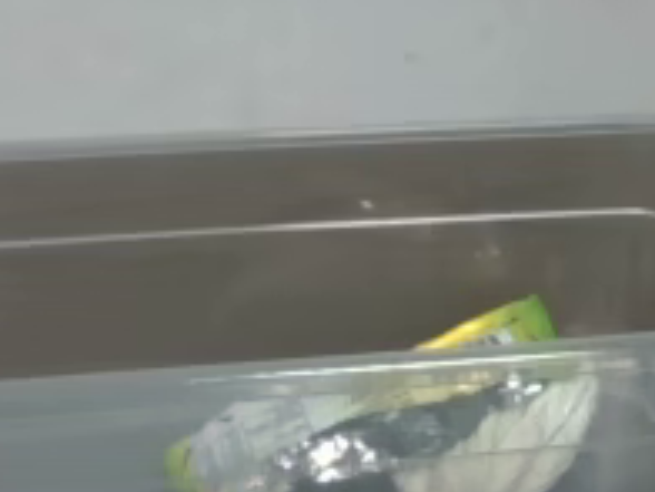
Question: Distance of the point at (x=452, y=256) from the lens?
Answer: Roughly 36.4 cm from the viewpoint.

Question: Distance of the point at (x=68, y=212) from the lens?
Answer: Roughly 36.6 cm from the viewpoint.

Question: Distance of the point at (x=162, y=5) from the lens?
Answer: Roughly 58.1 cm from the viewpoint.

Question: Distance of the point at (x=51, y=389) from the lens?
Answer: Roughly 24.5 cm from the viewpoint.

